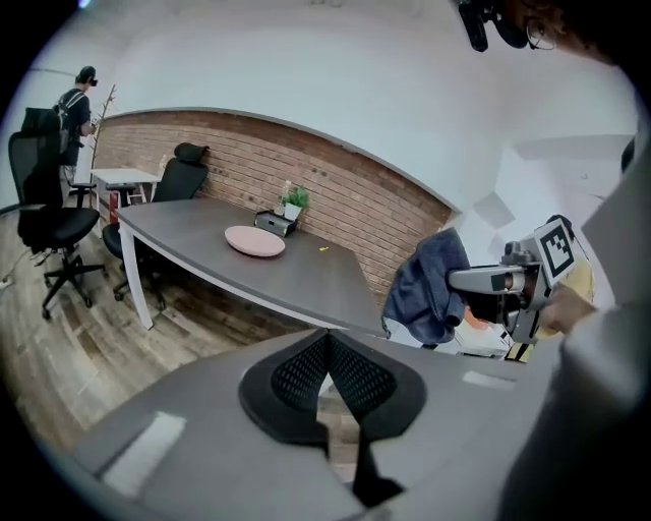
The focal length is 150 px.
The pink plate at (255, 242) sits 637mm from the camera.
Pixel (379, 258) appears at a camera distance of 1216mm.
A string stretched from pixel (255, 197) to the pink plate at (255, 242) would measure 621mm.
